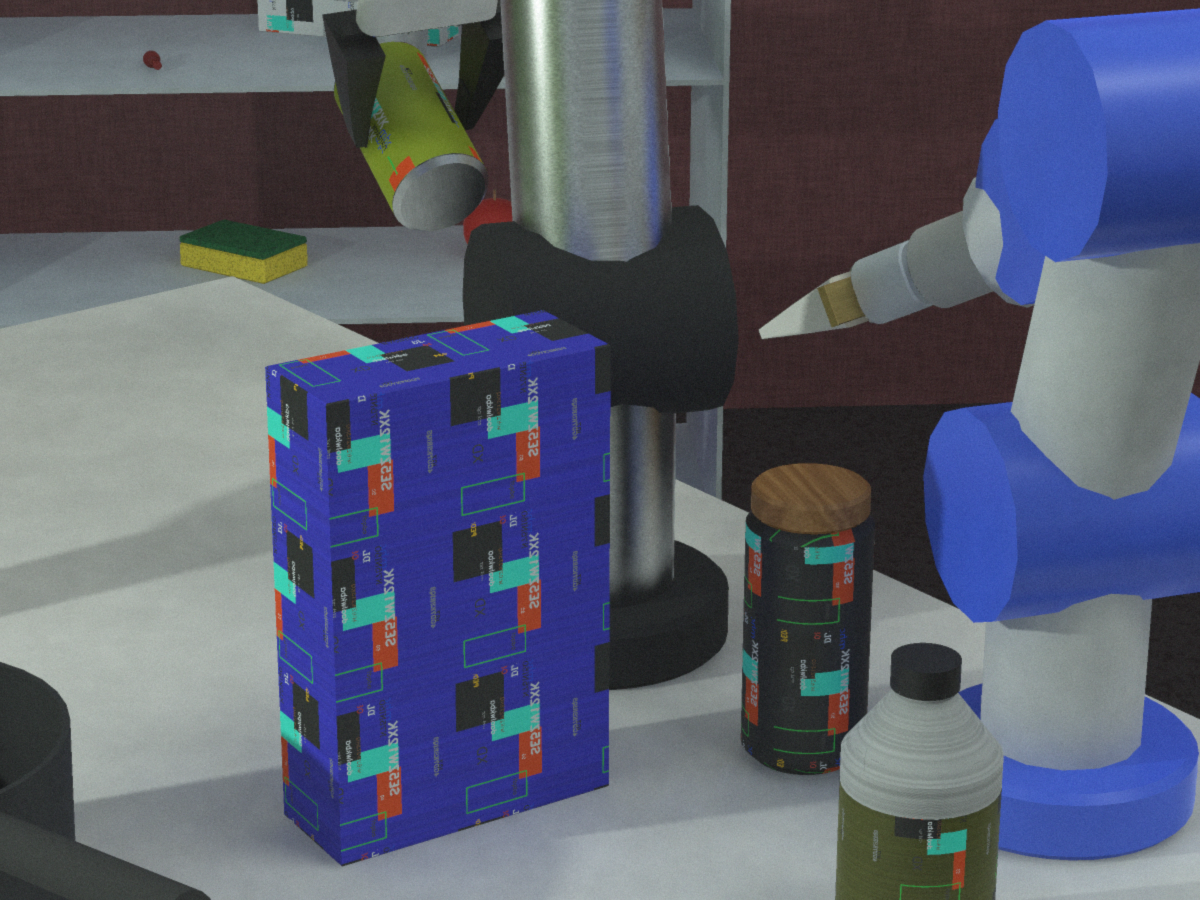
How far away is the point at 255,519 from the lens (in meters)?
1.743

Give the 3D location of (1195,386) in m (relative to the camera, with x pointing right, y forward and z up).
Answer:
(0.771, 3.760, 0.082)

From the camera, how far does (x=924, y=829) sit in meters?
1.223

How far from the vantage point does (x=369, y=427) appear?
1.286 m

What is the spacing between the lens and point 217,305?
6.938 feet

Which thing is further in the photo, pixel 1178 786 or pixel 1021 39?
pixel 1178 786

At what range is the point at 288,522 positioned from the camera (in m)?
1.328

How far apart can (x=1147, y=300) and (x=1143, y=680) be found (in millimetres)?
220

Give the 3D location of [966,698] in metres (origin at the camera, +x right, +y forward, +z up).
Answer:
(0.182, 1.442, -0.123)

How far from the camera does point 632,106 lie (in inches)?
57.76

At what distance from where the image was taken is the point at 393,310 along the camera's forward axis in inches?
106.36

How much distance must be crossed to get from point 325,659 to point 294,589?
38 mm

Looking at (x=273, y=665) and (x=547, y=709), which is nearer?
(x=547, y=709)

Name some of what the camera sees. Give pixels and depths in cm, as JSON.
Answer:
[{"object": "jar", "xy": [806, 615], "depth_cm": 140.3}, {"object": "bottle", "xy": [919, 789], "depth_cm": 121.6}]

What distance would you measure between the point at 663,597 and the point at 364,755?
0.264 meters

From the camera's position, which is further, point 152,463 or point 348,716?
point 152,463

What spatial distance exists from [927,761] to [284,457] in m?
0.324

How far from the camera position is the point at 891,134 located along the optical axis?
3.607 m
